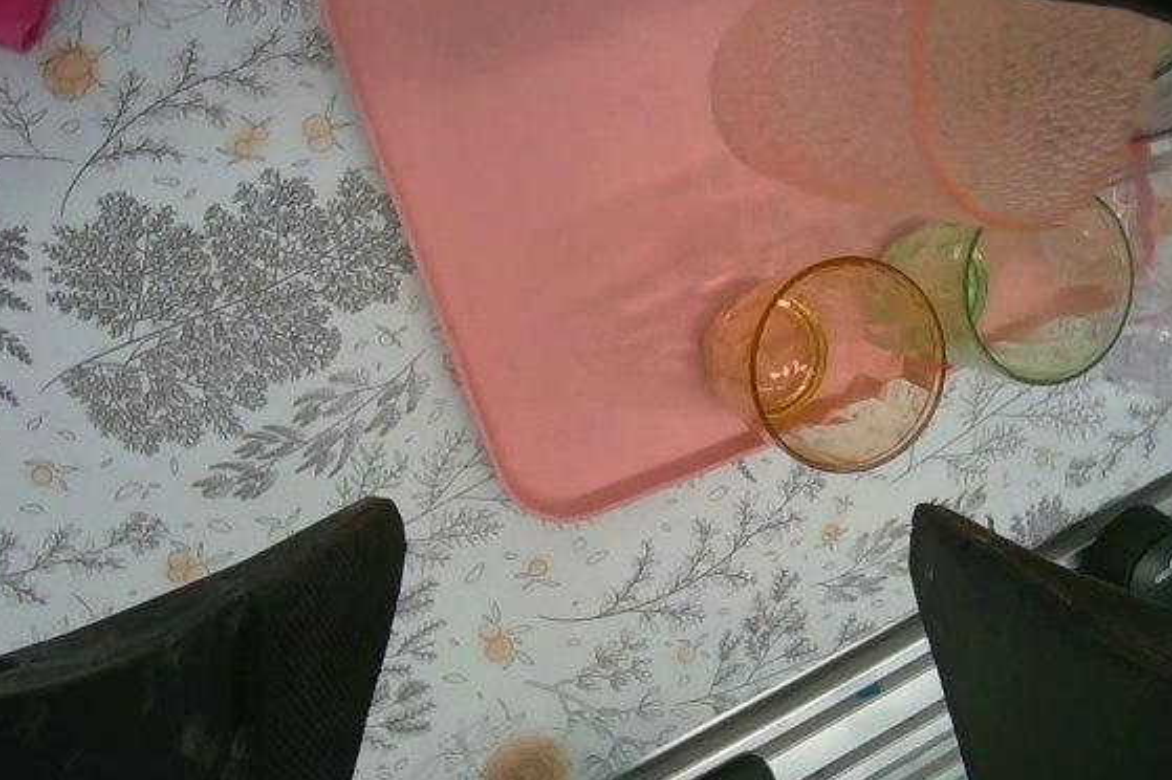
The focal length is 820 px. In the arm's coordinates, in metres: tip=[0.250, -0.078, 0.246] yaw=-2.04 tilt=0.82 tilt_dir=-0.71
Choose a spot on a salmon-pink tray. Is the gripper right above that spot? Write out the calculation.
Salmon-pink tray: pixel (525, 51)
Going straight down, the gripper lands at: (535, 416)
Error right in the picture: about -0.003 m
Error up in the picture: about 0.162 m
Picture right, in the arm's axes = (cos(yaw), sin(yaw)) = (cos(-2.04), sin(-2.04)) = (-0.452, -0.892)
Picture up, in the arm's axes = (-sin(yaw), cos(yaw)) = (0.892, -0.452)
Move = error right * picture right + error up * picture up = -0.003 * (-0.452, -0.892) + 0.162 * (0.892, -0.452) = (0.146, -0.071) m
New position = tip + move = (0.250, -0.078) + (0.146, -0.071) = (0.396, -0.149) m
Length of the move = sqrt(0.146^2 + (-0.071)^2) = 0.162 m
Lined up (within 0.02 m)? 0.162 >= 0.02, so no
